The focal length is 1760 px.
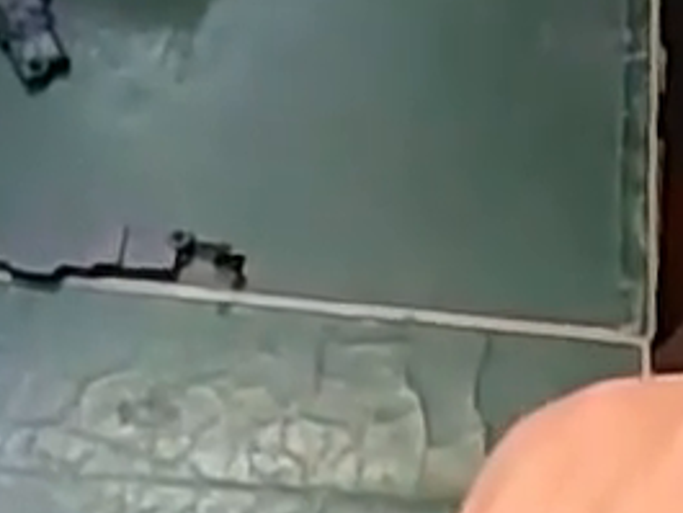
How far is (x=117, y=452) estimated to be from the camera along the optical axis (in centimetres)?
31.1

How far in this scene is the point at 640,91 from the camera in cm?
37.1

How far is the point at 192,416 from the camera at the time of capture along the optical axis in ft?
1.027

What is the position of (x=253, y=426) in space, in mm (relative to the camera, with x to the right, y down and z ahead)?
(-15, 30, 309)

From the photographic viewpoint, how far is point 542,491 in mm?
199

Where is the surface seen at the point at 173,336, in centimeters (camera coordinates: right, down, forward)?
(-3.1, 1.5, 32.7)

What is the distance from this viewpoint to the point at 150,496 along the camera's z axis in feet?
0.996

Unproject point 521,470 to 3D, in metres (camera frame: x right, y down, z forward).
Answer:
(0.021, 0.024, 0.204)

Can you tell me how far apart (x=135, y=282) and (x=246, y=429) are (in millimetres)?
44

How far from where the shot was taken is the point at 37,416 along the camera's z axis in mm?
316

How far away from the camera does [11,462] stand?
12.17 inches

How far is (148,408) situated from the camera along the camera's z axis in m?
0.316

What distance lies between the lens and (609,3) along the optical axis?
0.386 meters
